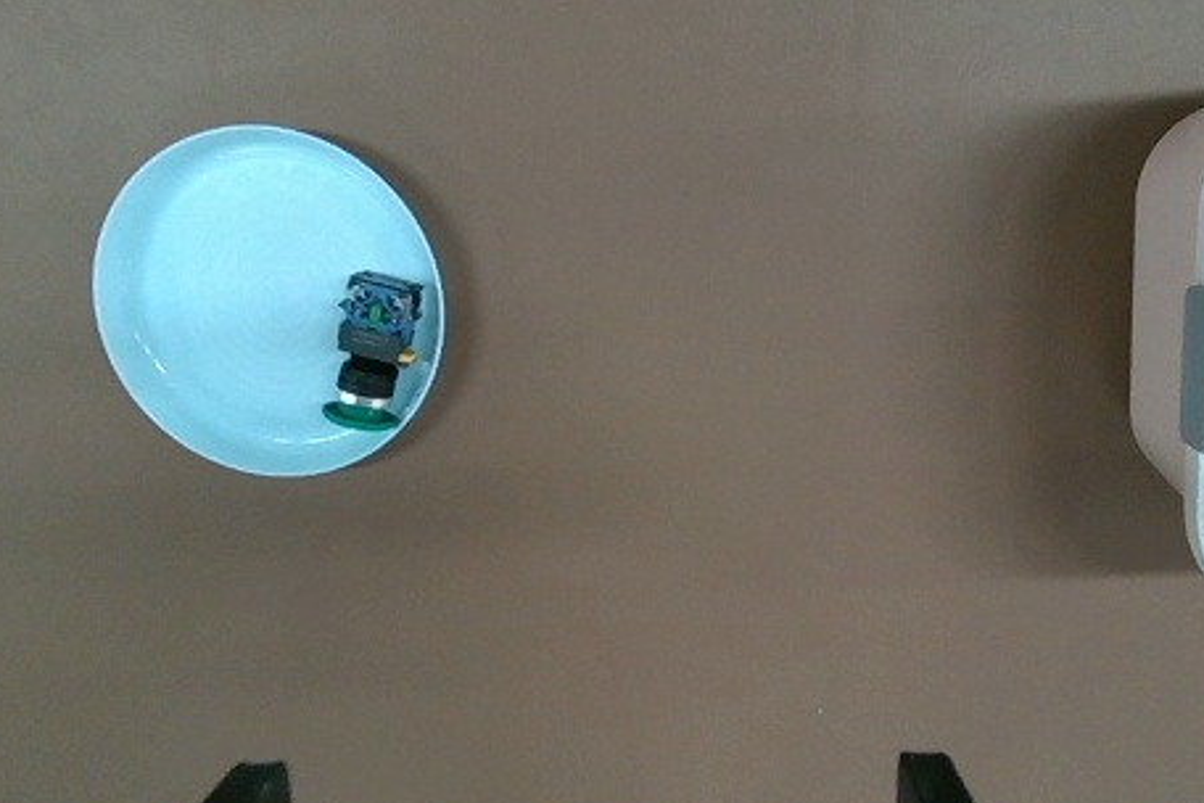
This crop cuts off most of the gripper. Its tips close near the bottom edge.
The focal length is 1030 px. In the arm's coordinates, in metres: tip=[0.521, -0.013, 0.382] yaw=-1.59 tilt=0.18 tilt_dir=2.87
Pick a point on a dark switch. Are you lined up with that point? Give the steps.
Dark switch: at (376, 344)
Spot straight below the gripper: (678, 314)
Error right in the picture ≈ -0.153 m
Error up in the picture ≈ -0.008 m
Picture right, in the arm's axes = (cos(yaw), sin(yaw)) = (cos(-1.59), sin(-1.59)) = (-0.019, -1.000)
Picture up, in the arm's axes = (-sin(yaw), cos(yaw)) = (1.000, -0.019)
Move = error right · picture right + error up · picture up = -0.153 · (-0.019, -1.000) + (-0.008) · (1.000, -0.019) = (-0.005, 0.153) m
New position = tip + move = (0.521, -0.013) + (-0.005, 0.153) = (0.516, 0.140) m
Distance to move = √((-0.005)² + 0.153²) = 0.153 m
Lined up (within 0.02 m)? 0.153 ≥ 0.02, so no
